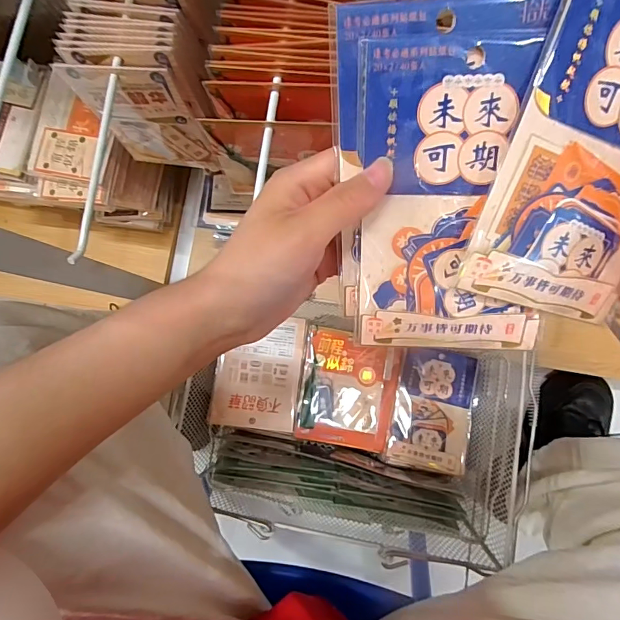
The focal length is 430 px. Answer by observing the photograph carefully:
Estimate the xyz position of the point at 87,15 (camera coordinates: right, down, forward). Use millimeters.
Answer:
(-169, -223, 320)

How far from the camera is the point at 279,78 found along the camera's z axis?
1.012ft

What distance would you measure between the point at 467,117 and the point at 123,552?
349 millimetres

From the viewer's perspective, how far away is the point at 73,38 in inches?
12.49

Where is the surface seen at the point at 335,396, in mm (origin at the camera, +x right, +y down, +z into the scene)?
(31, 106, 528)

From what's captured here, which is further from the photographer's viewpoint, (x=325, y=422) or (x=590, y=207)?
(x=325, y=422)

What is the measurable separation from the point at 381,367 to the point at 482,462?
182 millimetres

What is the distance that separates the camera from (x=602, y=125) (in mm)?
182

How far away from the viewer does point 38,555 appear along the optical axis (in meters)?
0.272

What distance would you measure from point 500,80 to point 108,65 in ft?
0.932

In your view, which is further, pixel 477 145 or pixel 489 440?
pixel 489 440

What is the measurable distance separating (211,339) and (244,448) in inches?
14.13

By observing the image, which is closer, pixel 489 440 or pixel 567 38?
pixel 567 38

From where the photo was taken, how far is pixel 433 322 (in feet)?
0.718

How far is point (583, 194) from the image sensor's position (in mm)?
189

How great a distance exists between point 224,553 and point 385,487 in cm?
19.8

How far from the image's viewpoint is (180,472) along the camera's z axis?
1.258 feet

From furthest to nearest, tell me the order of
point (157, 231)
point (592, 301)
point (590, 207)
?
1. point (157, 231)
2. point (592, 301)
3. point (590, 207)

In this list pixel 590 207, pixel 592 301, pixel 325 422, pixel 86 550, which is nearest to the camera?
pixel 590 207

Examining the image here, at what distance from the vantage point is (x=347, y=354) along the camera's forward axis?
1.746ft

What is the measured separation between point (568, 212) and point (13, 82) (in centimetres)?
62.0

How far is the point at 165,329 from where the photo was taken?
20.6cm

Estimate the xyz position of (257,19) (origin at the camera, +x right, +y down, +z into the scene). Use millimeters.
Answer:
(-38, -212, 310)
